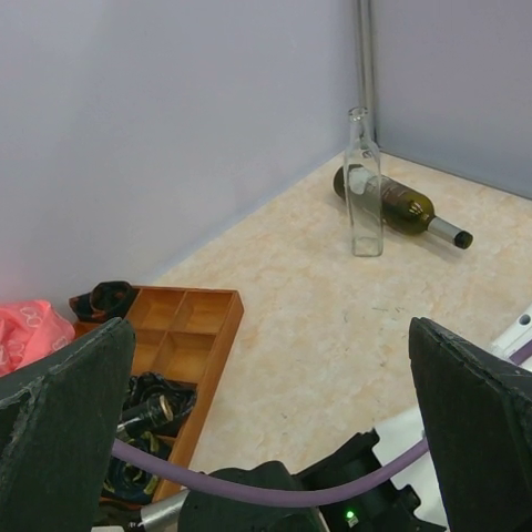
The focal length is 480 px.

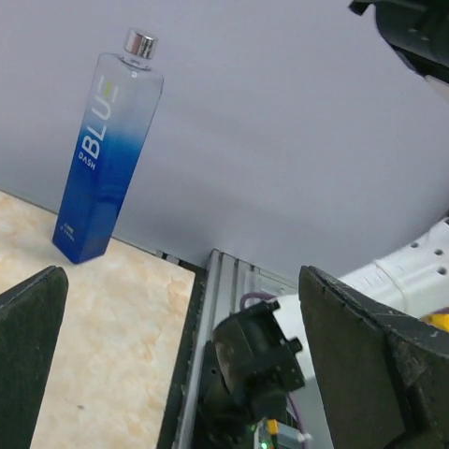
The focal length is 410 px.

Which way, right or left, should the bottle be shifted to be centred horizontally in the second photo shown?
right
